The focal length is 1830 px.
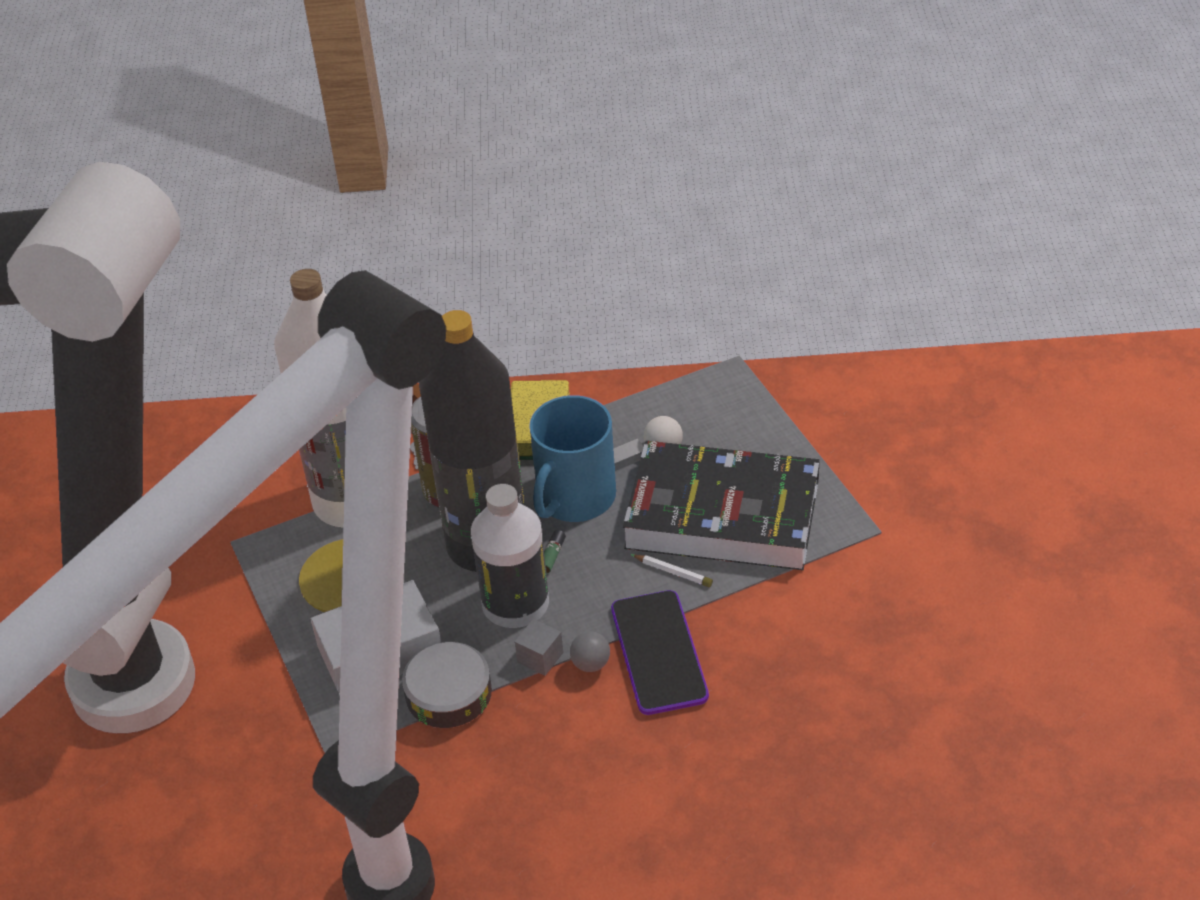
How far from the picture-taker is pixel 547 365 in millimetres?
3318

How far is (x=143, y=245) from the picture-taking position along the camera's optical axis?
137.6cm

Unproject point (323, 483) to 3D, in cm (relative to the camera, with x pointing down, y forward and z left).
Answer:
(3.5, 192.0, 29.0)

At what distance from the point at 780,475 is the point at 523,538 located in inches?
12.43

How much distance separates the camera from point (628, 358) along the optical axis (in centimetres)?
332.0

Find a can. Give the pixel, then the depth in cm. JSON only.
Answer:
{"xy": [447, 685], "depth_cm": 176.3}

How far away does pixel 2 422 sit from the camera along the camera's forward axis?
211.3 centimetres

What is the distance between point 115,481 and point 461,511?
399 millimetres

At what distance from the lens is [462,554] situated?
1897 millimetres

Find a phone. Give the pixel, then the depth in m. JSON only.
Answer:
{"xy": [659, 652], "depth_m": 1.812}

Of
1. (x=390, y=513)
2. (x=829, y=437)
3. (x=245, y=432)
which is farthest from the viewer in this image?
(x=829, y=437)

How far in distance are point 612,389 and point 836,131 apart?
183.9 cm

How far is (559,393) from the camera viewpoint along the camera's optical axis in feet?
6.73

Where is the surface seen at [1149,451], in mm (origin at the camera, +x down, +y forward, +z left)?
(2, 1986, -597)

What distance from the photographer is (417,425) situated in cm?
189.7

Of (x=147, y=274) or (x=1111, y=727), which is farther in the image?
(x=1111, y=727)

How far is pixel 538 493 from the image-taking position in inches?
74.19

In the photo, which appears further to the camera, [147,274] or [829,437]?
[829,437]

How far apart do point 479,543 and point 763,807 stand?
14.63 inches
